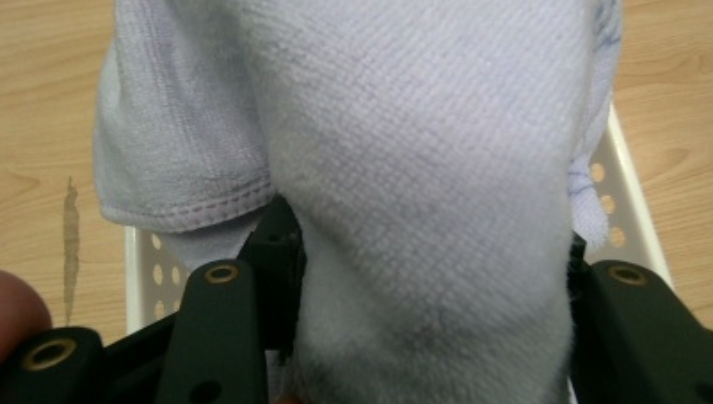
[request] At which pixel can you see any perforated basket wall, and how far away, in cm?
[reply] <143, 264>, 15.3 centimeters
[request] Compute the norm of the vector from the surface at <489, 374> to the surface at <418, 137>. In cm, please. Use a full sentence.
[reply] distance from the surface at <489, 374> to the surface at <418, 137> is roughly 4.1 centimeters
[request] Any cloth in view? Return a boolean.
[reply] true
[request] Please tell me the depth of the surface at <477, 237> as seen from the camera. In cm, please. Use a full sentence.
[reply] The distance between the camera and the surface at <477, 237> comes out to 6.3 centimeters.
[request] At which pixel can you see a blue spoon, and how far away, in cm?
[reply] I can't spot any blue spoon.
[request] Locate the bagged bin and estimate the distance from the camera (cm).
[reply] There isn't a bagged bin in this view.
